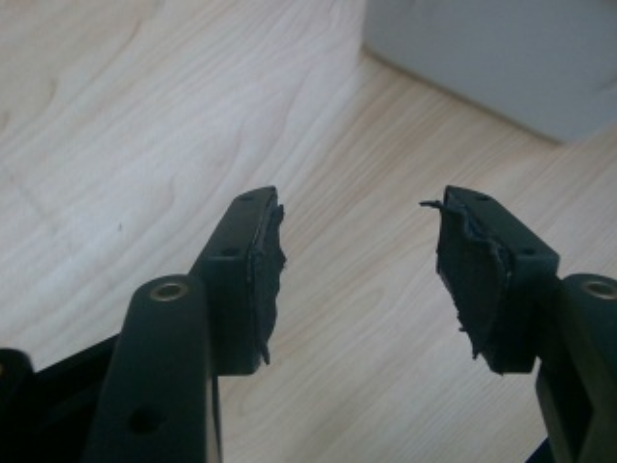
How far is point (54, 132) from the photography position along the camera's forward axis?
0.848 ft

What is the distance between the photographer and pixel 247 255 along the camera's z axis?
0.08 meters

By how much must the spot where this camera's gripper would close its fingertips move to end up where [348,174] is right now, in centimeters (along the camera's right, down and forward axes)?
(1.3, -3.0, 15.0)

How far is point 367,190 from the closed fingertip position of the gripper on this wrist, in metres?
0.15

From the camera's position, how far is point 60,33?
27.0 centimetres

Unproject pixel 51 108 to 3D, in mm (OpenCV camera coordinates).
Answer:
(-155, -74, 261)

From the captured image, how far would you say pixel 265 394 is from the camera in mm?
235

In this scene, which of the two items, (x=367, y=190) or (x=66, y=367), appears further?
(x=367, y=190)

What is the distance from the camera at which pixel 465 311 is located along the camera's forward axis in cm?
9.4

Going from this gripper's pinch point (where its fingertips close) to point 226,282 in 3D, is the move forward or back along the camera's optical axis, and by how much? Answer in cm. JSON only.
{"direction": "back", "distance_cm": 2.7}

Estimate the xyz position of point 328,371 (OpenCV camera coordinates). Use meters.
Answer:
(0.012, 0.080, 0.238)

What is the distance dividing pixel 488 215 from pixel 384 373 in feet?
0.56

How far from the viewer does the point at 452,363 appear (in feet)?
0.79

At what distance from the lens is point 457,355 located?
240mm

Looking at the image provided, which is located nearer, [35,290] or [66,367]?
[66,367]

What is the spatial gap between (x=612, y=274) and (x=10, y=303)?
35.8cm

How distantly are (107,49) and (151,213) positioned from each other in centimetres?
11.0

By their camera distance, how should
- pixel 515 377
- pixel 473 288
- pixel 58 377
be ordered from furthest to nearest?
pixel 515 377
pixel 473 288
pixel 58 377

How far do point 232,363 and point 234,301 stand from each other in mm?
13

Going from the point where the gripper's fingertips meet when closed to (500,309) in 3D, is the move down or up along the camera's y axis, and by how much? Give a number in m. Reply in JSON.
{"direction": "down", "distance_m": 0.020}

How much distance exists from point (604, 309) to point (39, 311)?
266 millimetres

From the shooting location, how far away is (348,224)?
0.25 meters

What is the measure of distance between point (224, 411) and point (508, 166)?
0.23m

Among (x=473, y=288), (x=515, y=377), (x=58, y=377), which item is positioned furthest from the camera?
(x=515, y=377)

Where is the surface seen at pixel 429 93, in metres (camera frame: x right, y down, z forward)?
(0.079, -0.090, 0.269)

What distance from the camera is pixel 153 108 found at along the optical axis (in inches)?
10.33

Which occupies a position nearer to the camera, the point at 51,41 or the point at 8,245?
the point at 8,245
